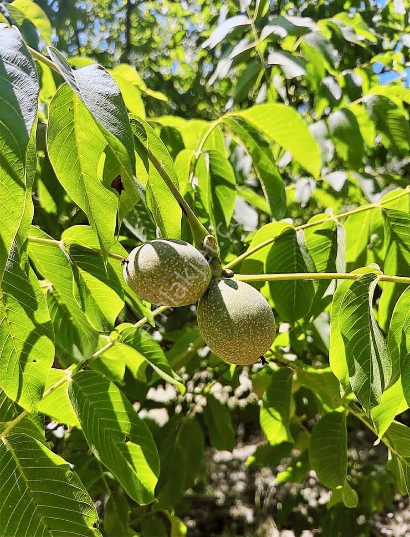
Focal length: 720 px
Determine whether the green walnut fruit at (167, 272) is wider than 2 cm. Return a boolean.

true

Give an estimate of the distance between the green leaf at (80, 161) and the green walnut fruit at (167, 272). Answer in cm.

roughly 7.8 cm

